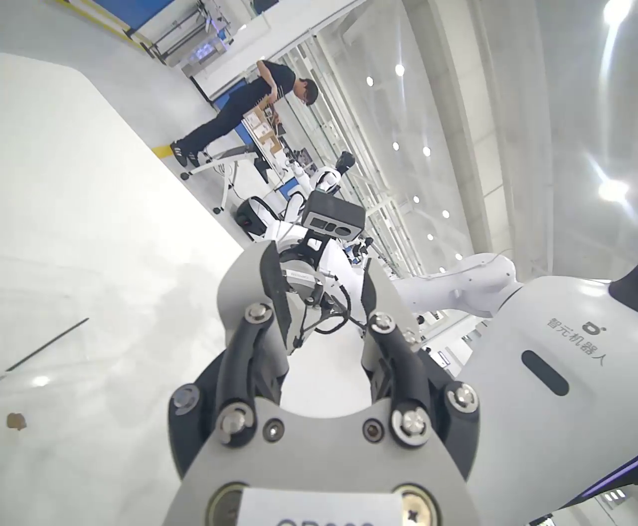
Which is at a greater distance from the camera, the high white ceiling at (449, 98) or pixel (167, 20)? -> the high white ceiling at (449, 98)
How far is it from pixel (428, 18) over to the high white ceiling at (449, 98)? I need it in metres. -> about 1.166 m
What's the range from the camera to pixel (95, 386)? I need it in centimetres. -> about 20.6 cm
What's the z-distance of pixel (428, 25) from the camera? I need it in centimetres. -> about 326.6 cm
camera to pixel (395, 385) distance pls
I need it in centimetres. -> about 6.7 cm
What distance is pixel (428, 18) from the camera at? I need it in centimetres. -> about 318.2 cm
